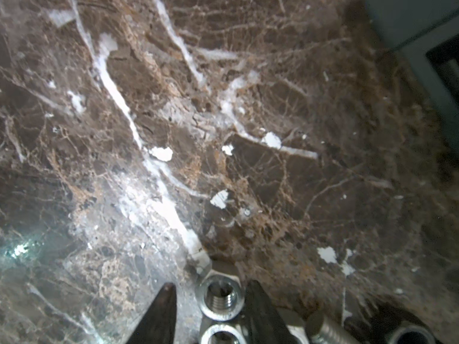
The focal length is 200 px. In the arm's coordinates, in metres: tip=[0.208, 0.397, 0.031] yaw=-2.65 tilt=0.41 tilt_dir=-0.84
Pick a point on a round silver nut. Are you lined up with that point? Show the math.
Round silver nut: at (218, 292)
Going straight down, the gripper lands at: (211, 283)
Error right in the picture ~ 0.003 m
Error up in the picture ~ -0.009 m
Picture right, in the arm's axes = (cos(yaw), sin(yaw)) = (cos(-2.65), sin(-2.65)) = (-0.882, -0.472)
Picture up, in the arm's axes = (-sin(yaw), cos(yaw)) = (0.472, -0.882)
Move = error right * picture right + error up * picture up = 0.003 * (-0.882, -0.472) + (-0.009) * (0.472, -0.882) = (-0.007, 0.007) m
Target = tip + move = (0.208, 0.397) + (-0.007, 0.007) = (0.201, 0.404) m
Length of the move = sqrt((-0.007)**2 + 0.007**2) = 0.010 m
Lined up (within 0.02 m)? 0.010 < 0.02, so yes
